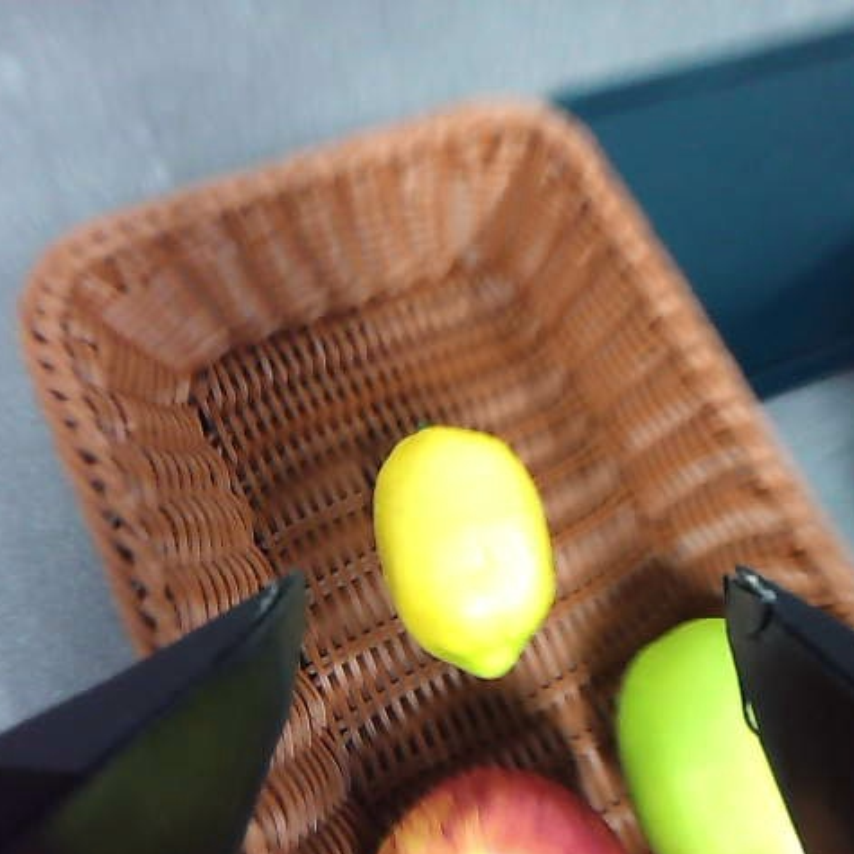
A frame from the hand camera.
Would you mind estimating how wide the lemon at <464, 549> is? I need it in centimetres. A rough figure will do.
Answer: ~5 centimetres
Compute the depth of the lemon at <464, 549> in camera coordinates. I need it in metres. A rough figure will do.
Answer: ~0.24 metres
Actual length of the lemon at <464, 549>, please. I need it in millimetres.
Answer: ~80 millimetres
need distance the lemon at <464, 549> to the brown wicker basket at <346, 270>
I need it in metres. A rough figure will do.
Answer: ~0.13 metres
